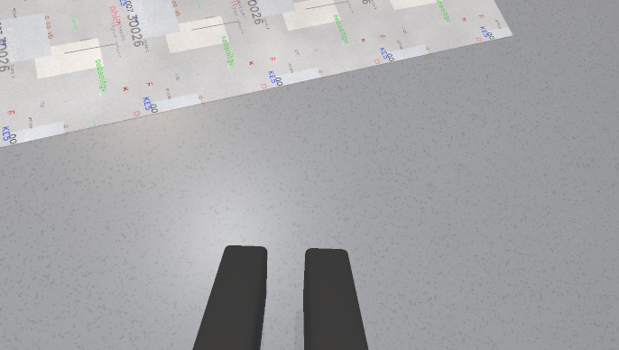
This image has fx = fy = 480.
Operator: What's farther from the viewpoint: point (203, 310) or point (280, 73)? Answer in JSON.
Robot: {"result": "point (280, 73)"}
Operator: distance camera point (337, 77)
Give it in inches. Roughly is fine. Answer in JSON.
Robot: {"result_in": 9}
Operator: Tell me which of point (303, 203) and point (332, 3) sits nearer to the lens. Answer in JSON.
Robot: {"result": "point (303, 203)"}
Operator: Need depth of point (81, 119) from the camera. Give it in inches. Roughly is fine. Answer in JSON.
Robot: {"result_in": 8}
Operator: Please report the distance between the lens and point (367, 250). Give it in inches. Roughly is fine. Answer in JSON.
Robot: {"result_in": 8}
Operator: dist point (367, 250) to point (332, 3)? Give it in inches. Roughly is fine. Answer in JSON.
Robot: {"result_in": 5}
